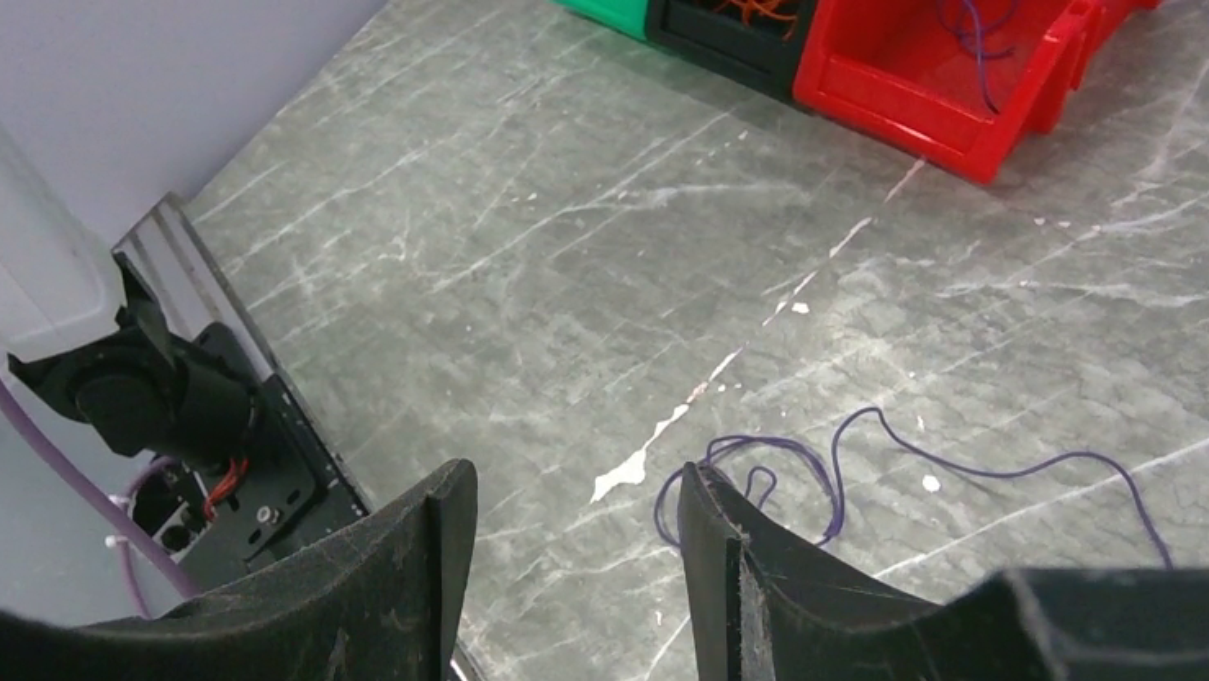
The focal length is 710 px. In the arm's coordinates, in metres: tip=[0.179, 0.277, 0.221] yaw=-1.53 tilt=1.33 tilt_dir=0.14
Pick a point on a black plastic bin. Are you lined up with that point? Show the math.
Black plastic bin: at (743, 49)
Spot straight below the gripper: (759, 615)
Error right in the picture ≈ 0.027 m, after correcting for the viewing angle (in raw pixels, the point is left of the landing spot)
Error up in the picture ≈ 0.311 m
Picture right, in the arm's axes = (cos(yaw), sin(yaw)) = (cos(-1.53), sin(-1.53)) = (0.041, -0.999)
Picture up, in the arm's axes = (-sin(yaw), cos(yaw)) = (0.999, 0.041)
Move = error right × picture right + error up × picture up = 0.027 × (0.041, -0.999) + 0.311 × (0.999, 0.041) = (0.312, -0.014) m
Target = tip + move = (0.179, 0.277) + (0.312, -0.014) = (0.491, 0.263) m
Length of the move = √(0.312² + (-0.014)²) = 0.312 m
Lined up (within 0.02 m)? 0.312 ≥ 0.02, so no
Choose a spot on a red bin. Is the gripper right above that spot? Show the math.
Red bin: at (946, 74)
Spot straight below the gripper: (759, 615)
Error right in the picture ≈ 0.133 m
Error up in the picture ≈ 0.284 m
Picture right, in the arm's axes = (cos(yaw), sin(yaw)) = (cos(-1.53), sin(-1.53)) = (0.041, -0.999)
Picture up, in the arm's axes = (-sin(yaw), cos(yaw)) = (0.999, 0.041)
Move = error right × picture right + error up × picture up = 0.133 × (0.041, -0.999) + 0.284 × (0.999, 0.041) = (0.289, -0.121) m
Target = tip + move = (0.179, 0.277) + (0.289, -0.121) = (0.468, 0.156) m
Length of the move = √(0.289² + (-0.121)²) = 0.313 m
Lined up (within 0.02 m)? 0.313 ≥ 0.02, so no
